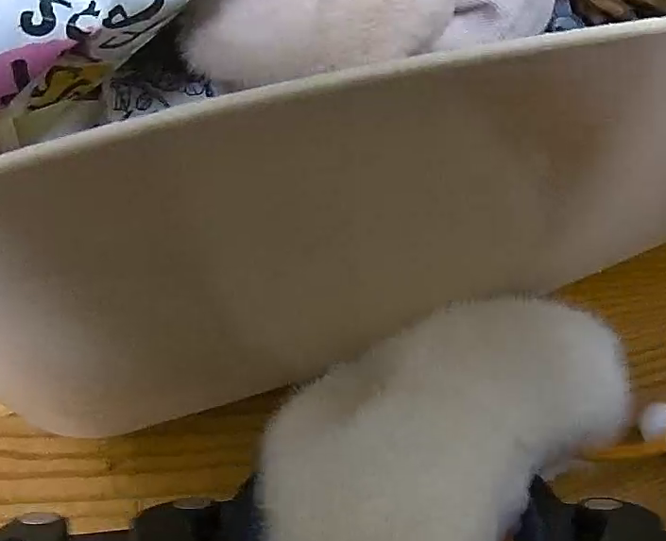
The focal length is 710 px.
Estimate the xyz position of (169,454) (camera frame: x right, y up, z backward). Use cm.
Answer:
(-4.1, -4.5, -16.8)

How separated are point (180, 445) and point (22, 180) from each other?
0.118 meters

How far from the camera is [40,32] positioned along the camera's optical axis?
0.263ft

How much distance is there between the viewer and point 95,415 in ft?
0.458

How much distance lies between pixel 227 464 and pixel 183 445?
1.2 centimetres

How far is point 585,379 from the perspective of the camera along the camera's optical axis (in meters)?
0.138

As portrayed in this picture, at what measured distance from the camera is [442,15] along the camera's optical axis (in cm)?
10.9

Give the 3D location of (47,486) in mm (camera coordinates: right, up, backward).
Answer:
(-74, -53, -164)

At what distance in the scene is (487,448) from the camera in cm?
12.0

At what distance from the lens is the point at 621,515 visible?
0.094m

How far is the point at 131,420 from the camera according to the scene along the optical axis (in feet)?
0.490

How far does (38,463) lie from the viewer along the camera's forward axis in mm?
166

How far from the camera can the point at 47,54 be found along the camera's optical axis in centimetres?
8.2

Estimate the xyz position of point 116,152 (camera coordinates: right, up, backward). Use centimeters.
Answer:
(-2.1, 1.1, -6.5)
